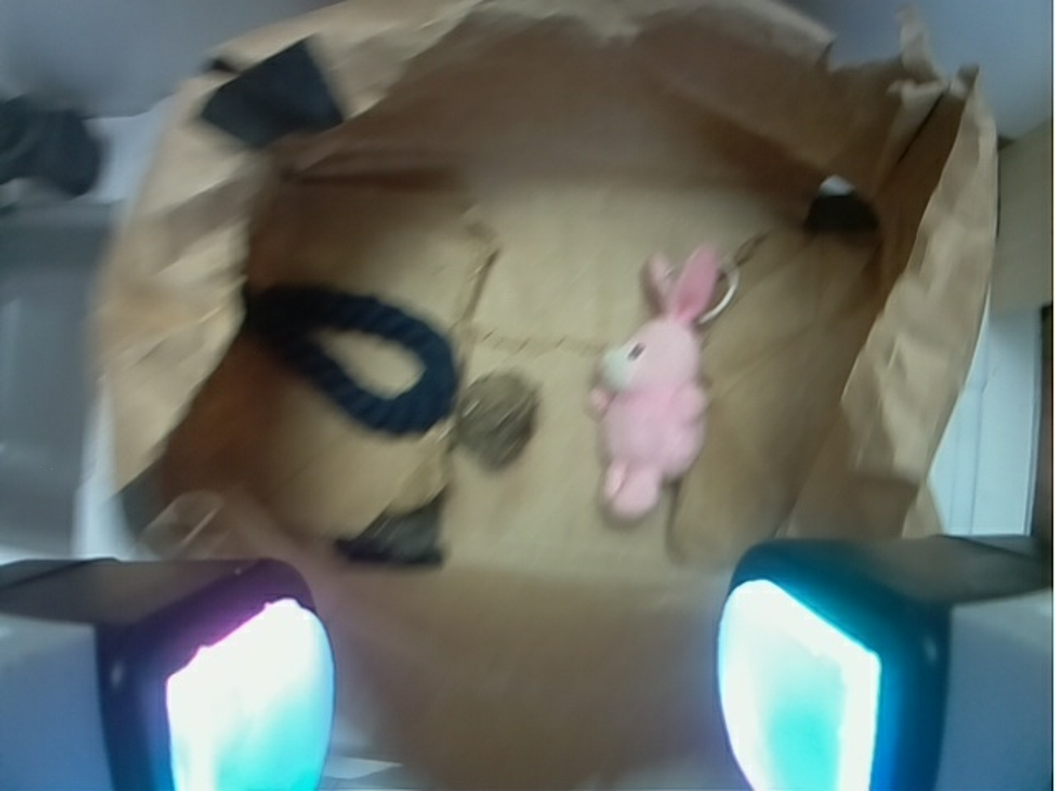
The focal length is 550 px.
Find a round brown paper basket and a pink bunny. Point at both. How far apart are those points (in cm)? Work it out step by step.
Round brown paper basket: at (923, 330), depth ≈ 13.6 cm
Pink bunny: at (651, 396), depth ≈ 21.2 cm
Gap in the image plane ≈ 5.5 cm
Depth gap = 21.2 - 13.6 = 7.6 cm
Distance = √(gap in the image plane² + depth gap²) = √(5.5² + 7.6²) = 9.4 cm
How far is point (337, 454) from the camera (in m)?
0.24
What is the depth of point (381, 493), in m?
0.23
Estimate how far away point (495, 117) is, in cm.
22.2
